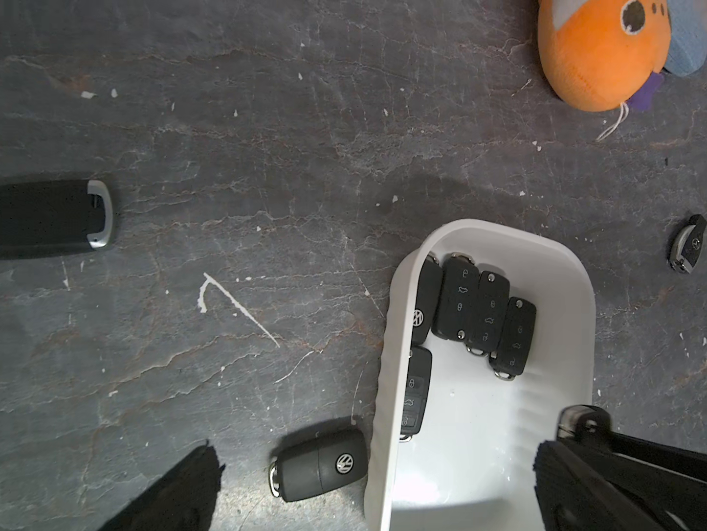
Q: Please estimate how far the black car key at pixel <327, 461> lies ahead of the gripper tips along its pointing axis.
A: 8.9 cm or so.
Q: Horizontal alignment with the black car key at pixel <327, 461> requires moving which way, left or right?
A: Looks like left.
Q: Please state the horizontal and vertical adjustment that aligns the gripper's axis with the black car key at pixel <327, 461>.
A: The gripper should go 3.5 cm to the left and 12.1 cm down.
